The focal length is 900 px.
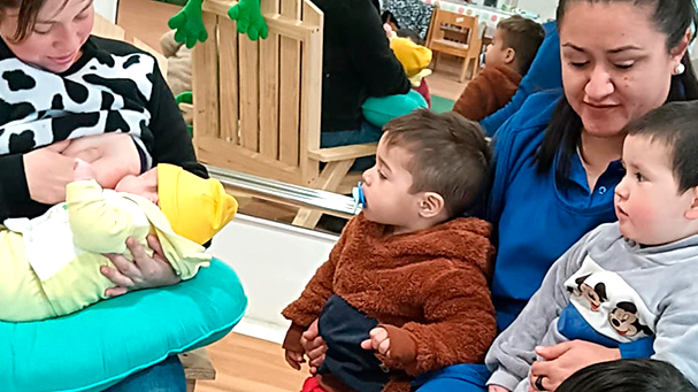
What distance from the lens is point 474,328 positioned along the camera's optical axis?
1.46 metres

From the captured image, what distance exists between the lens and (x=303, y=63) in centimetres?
234

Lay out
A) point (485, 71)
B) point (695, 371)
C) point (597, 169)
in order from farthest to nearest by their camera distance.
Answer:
point (485, 71) > point (597, 169) > point (695, 371)

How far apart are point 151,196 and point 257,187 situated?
1045mm

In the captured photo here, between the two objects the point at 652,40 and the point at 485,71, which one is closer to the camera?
the point at 652,40

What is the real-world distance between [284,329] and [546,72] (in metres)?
1.09

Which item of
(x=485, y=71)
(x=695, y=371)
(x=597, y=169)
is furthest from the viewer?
(x=485, y=71)

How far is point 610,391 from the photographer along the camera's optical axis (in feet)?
3.37

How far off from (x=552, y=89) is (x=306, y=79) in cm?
81

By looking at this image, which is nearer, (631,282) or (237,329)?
(631,282)

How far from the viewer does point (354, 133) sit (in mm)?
2388

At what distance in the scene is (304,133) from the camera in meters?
2.41

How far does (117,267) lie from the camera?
1.38 meters

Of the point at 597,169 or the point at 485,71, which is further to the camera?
the point at 485,71

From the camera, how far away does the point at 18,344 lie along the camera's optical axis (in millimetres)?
1274

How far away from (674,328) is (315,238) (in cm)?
139

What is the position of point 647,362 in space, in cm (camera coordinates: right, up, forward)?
(35, -20, 108)

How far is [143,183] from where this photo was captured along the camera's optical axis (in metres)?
1.47

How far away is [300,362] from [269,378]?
2.34 feet

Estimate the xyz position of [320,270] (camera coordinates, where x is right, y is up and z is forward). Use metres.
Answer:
(-0.05, -0.14, 1.67)

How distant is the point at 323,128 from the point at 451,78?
357 millimetres

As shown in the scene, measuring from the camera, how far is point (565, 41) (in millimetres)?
1395

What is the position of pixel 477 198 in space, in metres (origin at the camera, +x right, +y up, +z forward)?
(0.22, 0.00, 1.58)
